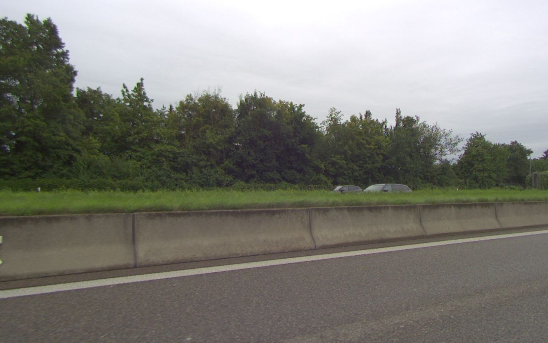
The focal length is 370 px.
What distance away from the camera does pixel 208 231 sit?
6.47 meters

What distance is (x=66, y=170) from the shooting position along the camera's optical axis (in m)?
31.7

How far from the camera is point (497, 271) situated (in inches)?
233

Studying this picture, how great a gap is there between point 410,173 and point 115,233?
5375 centimetres

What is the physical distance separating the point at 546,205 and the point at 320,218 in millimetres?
10214

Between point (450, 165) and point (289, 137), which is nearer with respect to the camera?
point (289, 137)

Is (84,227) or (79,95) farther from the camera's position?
(79,95)

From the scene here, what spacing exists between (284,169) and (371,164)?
13326 millimetres

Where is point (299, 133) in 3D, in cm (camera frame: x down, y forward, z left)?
(-464, 4618, -325)

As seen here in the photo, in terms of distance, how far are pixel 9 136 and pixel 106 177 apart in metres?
9.64

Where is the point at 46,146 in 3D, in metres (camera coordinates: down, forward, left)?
(-2.05, 31.39, 19.72)

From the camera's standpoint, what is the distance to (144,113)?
37.4 meters

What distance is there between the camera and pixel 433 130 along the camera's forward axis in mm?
60490

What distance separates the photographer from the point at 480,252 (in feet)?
24.1

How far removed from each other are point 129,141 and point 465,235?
36.8 meters

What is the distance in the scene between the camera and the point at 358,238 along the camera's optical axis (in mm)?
8142

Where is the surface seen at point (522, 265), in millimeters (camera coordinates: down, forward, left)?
(1569, 6369, -4308)

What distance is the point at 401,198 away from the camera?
9381 millimetres

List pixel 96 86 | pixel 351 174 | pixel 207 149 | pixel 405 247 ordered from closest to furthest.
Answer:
pixel 405 247, pixel 207 149, pixel 351 174, pixel 96 86

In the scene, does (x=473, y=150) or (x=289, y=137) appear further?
(x=473, y=150)

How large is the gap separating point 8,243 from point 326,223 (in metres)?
5.57

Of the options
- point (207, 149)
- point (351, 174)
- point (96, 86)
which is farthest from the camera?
point (96, 86)

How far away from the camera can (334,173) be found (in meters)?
49.0
